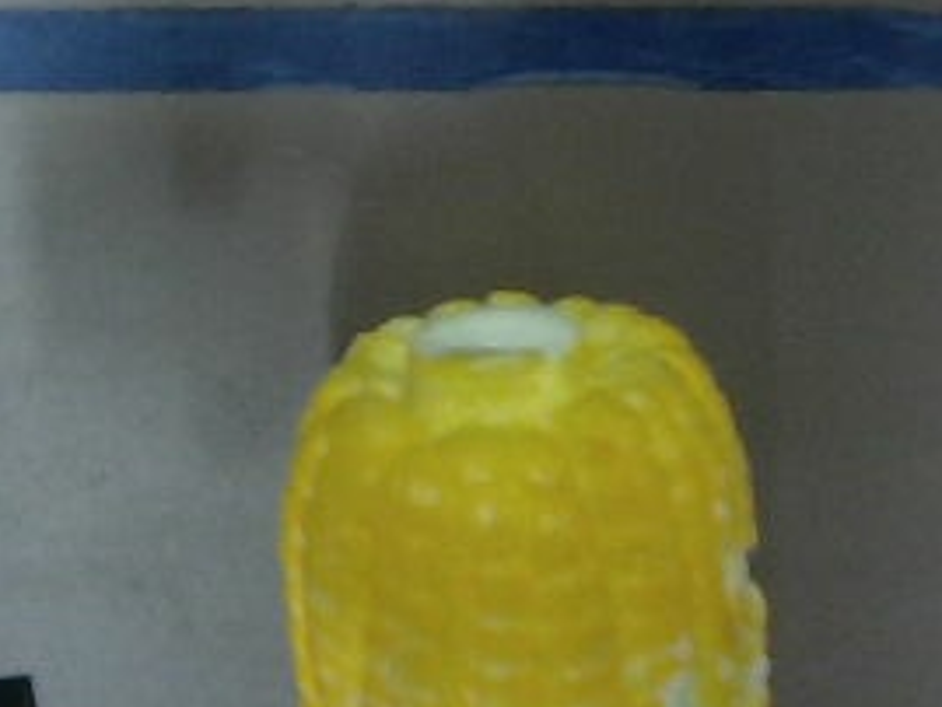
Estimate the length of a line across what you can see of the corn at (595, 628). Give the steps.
Physical span ≈ 4.9 cm
Opposite edges: (293, 636), (766, 624)
Span in the image = √((766 − 293)² + (636 − 624)²) = 473 px
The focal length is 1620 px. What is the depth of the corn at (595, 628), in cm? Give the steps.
Distance = focal length × physical span / span in the image = 1620 × 4.9 / 473 = 16.8 cm
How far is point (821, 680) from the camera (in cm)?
20.9
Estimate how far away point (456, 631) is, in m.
0.15
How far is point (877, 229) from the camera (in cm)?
19.2
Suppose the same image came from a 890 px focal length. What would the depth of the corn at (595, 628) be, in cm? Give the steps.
Distance = focal length × physical span / span in the image = 890 × 4.9 / 473 = 9.2 cm
